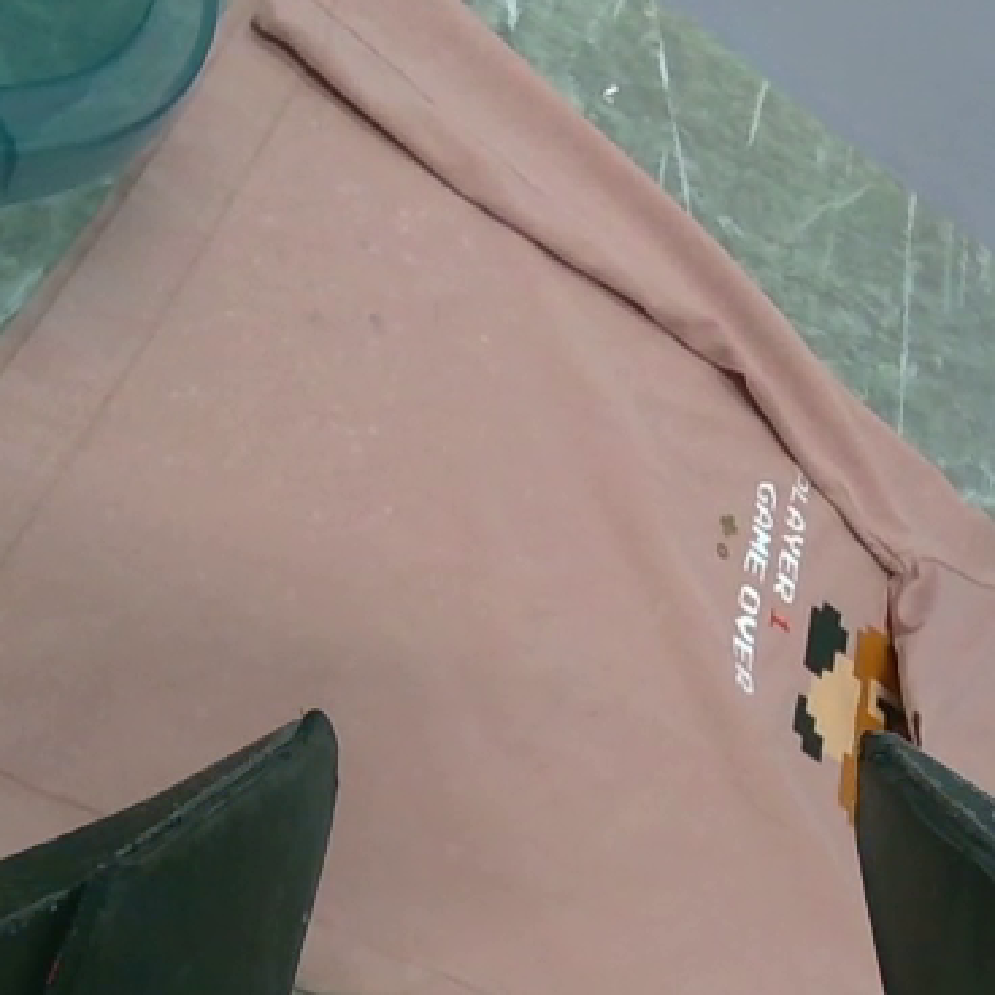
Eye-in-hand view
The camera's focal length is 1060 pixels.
Laying a cloth over one half of the frame, left or right, which half leaves the graphic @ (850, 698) uncovered?

Left

To set a sponge in the same half of the image as the graphic, should the robot put it in the left or right half?

Right

